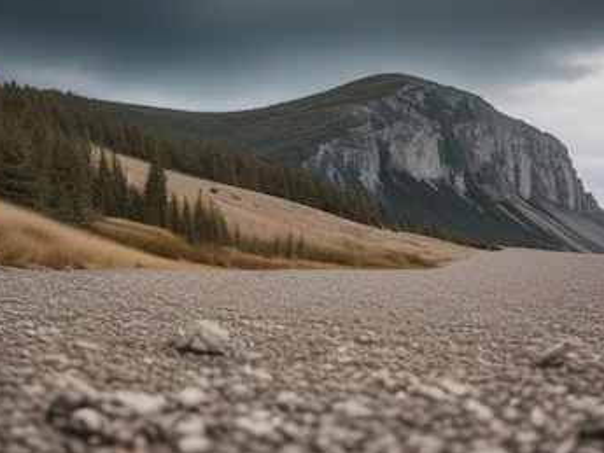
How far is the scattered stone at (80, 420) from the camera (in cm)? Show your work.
Opposite edges: (53, 420), (104, 430)
Physical size ≈ 35.4 cm
Size in pixels = √((104 - 53)² + (430 - 420)²) = 52 px
Focal length ≈ 600 px
Distance from the camera = focal length · physical size / size in pixels = 600 · 35.4 / 52 = 408.5 cm
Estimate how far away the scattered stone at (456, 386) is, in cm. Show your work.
Opposite edges: (437, 380), (471, 392)
Physical size ≈ 33.3 cm
Size in pixels = √((471 - 437)² + (392 - 380)²) = 36 px
Distance from the camera = focal length · physical size / size in pixels = 600 · 33.3 / 36 = 555.0 cm
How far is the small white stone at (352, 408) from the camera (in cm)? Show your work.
Opposite edges: (337, 402), (370, 415)
Physical size ≈ 29.3 cm
Size in pixels = √((370 - 337)² + (415 - 402)²) = 35 px
Distance from the camera = focal length · physical size / size in pixels = 600 · 29.3 / 35 = 502.3 cm
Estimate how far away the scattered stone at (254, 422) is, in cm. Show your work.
Opposite edges: (236, 417), (274, 434)
Physical size ≈ 30.9 cm
Size in pixels = √((274 - 236)² + (434 - 417)²) = 42 px
Distance from the camera = focal length · physical size / size in pixels = 600 · 30.9 / 42 = 441.4 cm
